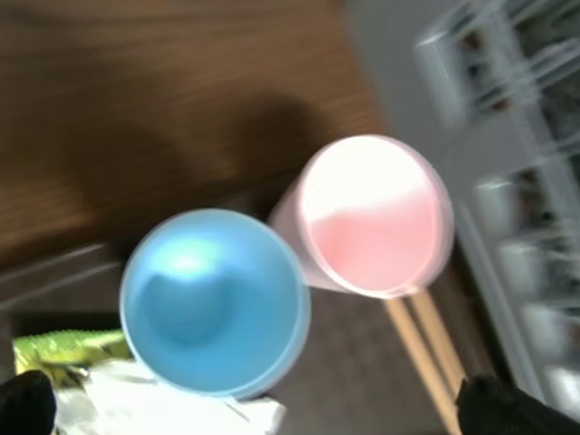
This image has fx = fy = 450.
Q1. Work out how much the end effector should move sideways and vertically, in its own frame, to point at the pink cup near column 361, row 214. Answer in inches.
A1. right: 2.3 in / down: 1.0 in

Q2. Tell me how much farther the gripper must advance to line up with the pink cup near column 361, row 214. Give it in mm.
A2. around 165 mm

